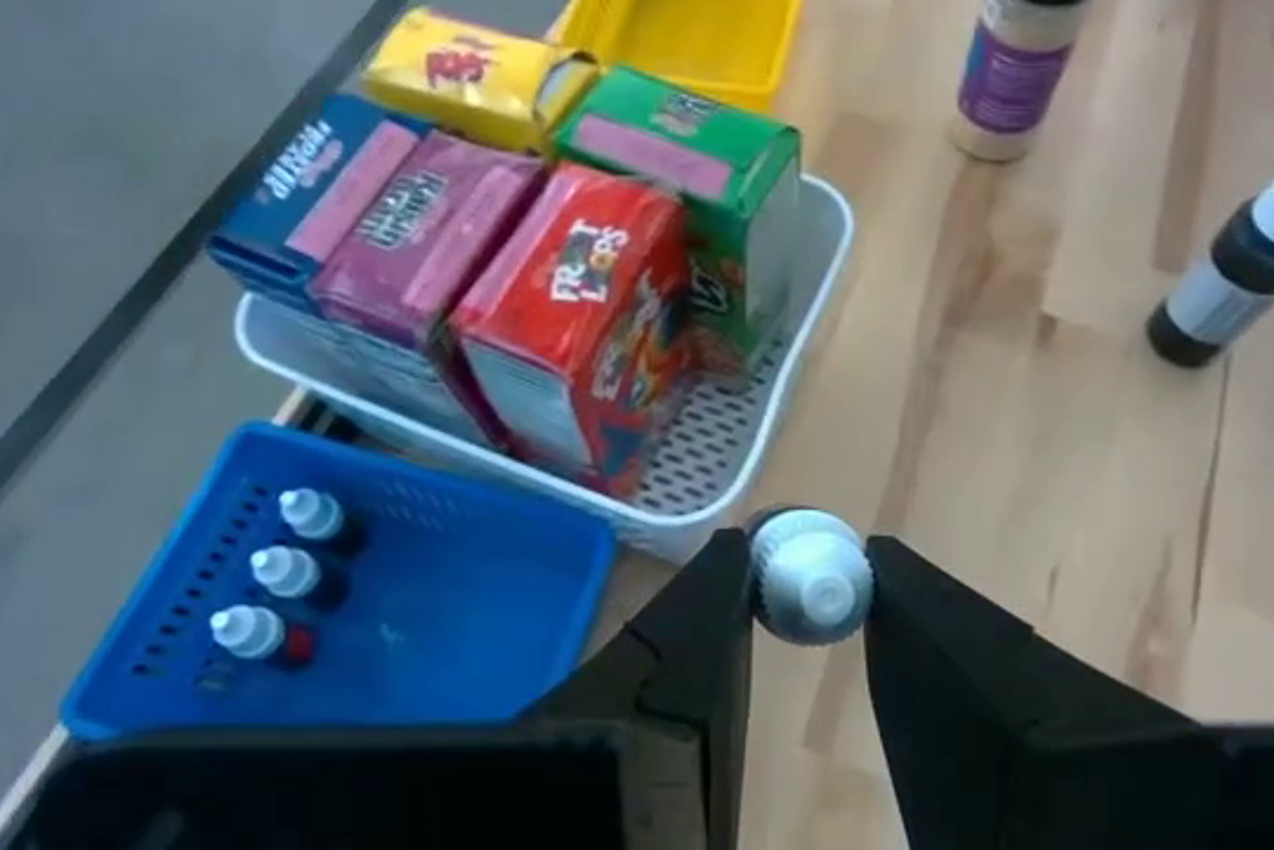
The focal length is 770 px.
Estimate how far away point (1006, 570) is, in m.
0.310
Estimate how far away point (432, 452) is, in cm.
28.9
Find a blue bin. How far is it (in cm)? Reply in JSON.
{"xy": [454, 638], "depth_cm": 29.9}
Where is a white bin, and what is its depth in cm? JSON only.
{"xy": [706, 463], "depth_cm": 32.8}
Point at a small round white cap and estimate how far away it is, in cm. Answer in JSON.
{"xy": [248, 629], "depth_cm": 26.3}
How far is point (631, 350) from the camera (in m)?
0.247
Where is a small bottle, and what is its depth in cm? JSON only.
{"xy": [1272, 244], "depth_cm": 27.8}
